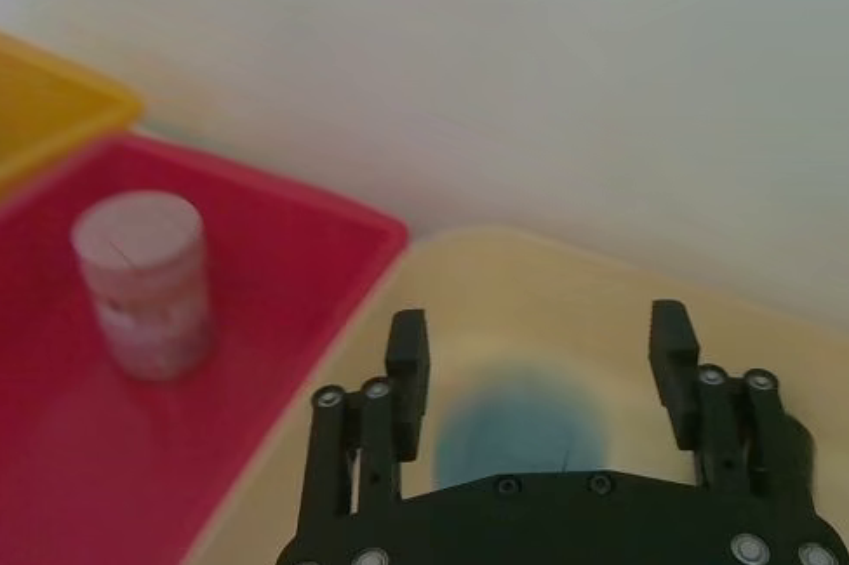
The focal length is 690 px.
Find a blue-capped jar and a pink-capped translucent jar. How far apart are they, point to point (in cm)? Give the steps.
Blue-capped jar: pixel (514, 426), depth ≈ 33.8 cm
Pink-capped translucent jar: pixel (145, 284), depth ≈ 28.1 cm
Gap across the image ≈ 17.1 cm
Depth gap = 33.8 - 28.1 = 5.7 cm
Total distance = sqrt(gap across the image^2 + depth gap^2) = sqrt(17.1^2 + 5.7^2) = 18.0 cm
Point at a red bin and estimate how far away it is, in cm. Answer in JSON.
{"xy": [63, 463], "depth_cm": 28.6}
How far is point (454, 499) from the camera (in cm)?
11.2
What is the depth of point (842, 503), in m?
0.334
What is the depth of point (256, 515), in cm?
23.2
